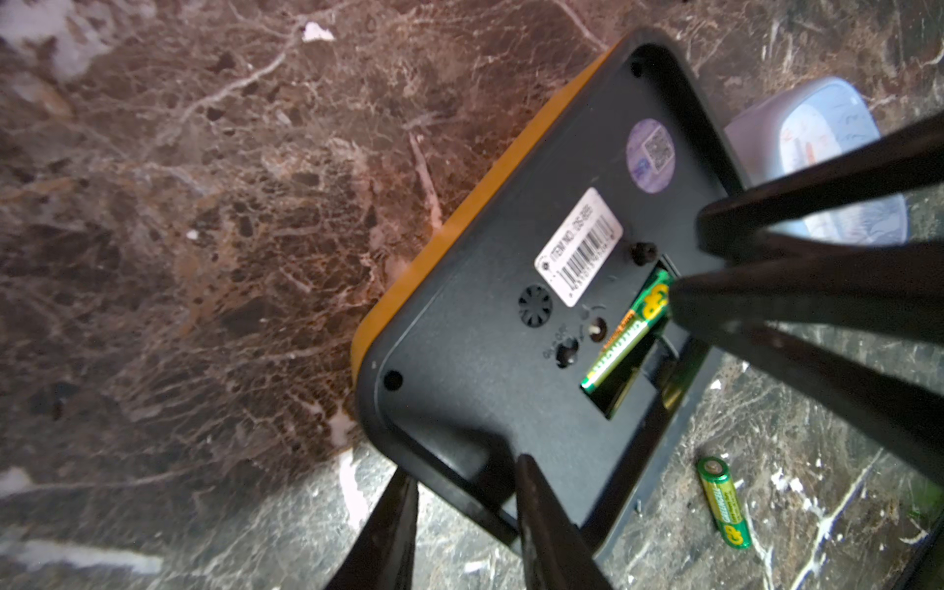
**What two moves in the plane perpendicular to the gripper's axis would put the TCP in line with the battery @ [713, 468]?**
5 inches right / 3 inches down

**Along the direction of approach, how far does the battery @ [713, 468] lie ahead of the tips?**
approximately 2 inches

